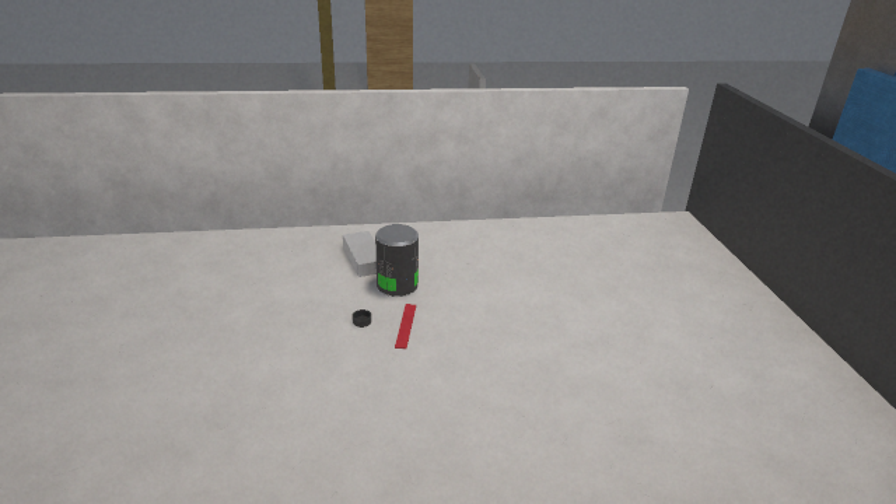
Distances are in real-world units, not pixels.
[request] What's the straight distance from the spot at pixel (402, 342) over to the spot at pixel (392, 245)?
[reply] 16.4 cm
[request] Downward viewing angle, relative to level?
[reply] 30 deg
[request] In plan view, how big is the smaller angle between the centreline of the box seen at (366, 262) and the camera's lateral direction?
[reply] 68 deg
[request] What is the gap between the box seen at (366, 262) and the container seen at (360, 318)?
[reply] 11.9 cm
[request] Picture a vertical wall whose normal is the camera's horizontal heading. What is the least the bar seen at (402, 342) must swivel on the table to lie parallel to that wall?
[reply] 85 deg
